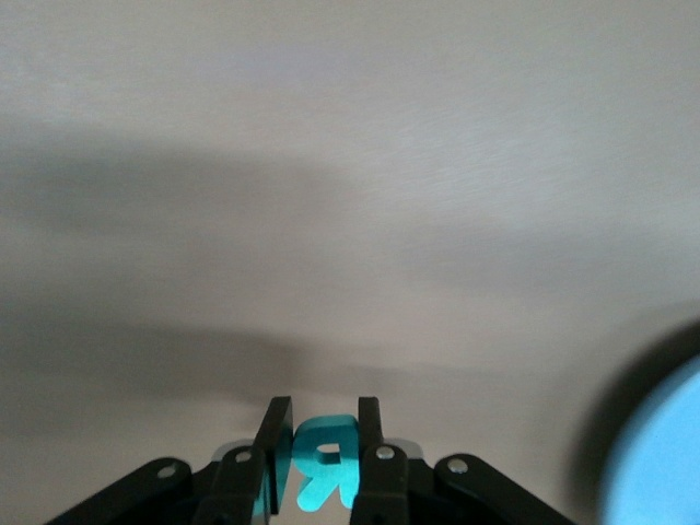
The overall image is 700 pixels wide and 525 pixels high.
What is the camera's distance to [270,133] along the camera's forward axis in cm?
18.0

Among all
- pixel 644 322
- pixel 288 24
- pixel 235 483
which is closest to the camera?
pixel 235 483

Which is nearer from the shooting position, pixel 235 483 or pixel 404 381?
pixel 235 483

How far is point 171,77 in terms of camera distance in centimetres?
17.1

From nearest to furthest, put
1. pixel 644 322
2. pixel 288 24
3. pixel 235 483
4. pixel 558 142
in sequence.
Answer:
pixel 235 483
pixel 288 24
pixel 558 142
pixel 644 322

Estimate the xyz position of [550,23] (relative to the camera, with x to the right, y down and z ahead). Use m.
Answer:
(0.086, -0.105, 0.182)

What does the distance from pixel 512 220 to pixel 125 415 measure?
0.205 m

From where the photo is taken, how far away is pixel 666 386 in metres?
0.206

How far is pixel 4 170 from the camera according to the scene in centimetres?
17.2

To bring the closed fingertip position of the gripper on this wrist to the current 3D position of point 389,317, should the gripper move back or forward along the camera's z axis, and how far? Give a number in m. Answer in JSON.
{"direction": "forward", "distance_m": 0.039}

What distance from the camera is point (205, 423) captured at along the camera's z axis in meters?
0.203

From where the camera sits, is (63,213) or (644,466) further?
(644,466)

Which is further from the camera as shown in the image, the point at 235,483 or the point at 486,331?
the point at 486,331

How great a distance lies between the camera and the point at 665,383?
209 millimetres

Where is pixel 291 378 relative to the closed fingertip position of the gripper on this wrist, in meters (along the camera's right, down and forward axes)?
(-0.018, -0.005, 0.039)

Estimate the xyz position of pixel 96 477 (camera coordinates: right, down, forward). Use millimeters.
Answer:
(-124, 103, 203)

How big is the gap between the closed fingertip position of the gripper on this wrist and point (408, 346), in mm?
61

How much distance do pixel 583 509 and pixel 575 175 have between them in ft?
0.612

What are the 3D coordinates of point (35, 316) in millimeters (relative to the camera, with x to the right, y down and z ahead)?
(-139, 23, 184)

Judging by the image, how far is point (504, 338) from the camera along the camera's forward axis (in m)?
0.211

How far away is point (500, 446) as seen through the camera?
22.4 cm

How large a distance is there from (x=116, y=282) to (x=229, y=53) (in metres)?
0.109

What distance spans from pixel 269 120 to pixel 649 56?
173mm

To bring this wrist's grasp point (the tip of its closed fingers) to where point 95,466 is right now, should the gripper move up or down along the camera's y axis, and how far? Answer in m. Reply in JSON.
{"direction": "down", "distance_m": 0.038}

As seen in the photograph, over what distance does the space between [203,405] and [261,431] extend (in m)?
0.082

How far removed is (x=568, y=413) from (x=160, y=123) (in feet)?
0.800

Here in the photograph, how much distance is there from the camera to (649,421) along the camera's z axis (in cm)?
20.1
